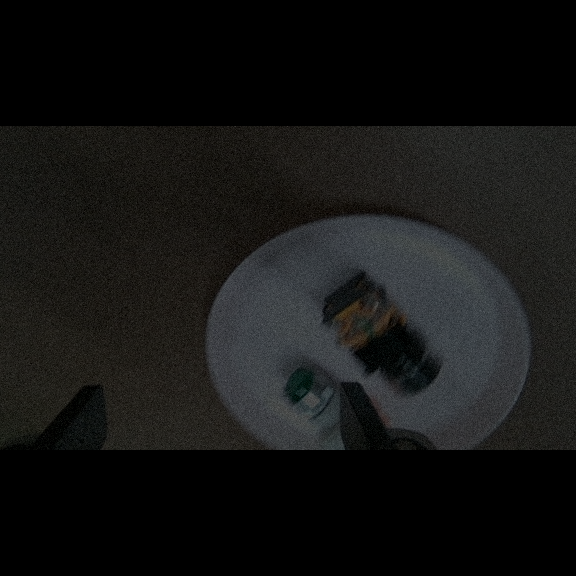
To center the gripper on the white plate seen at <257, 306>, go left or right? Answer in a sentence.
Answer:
With respect to the fingers, the white plate seen at <257, 306> is located on the right.
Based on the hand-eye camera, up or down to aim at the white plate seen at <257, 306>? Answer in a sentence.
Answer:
To point right at the white plate seen at <257, 306>, the image-frame shift for the gripper is up.
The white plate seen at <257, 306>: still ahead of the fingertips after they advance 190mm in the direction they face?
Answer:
no
